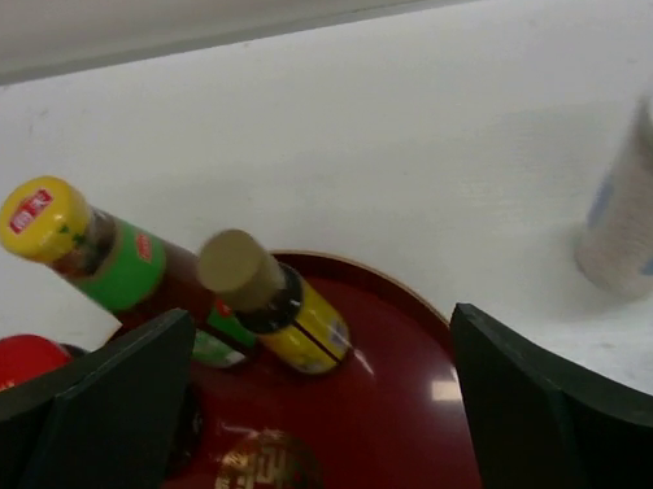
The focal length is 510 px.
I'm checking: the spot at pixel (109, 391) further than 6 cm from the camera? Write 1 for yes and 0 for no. 1
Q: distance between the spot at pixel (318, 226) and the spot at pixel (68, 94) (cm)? 30.9 cm.
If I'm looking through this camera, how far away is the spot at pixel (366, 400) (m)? 0.320 m.
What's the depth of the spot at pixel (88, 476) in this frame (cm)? 8.8 cm.
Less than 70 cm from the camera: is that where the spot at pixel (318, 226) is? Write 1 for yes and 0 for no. 1
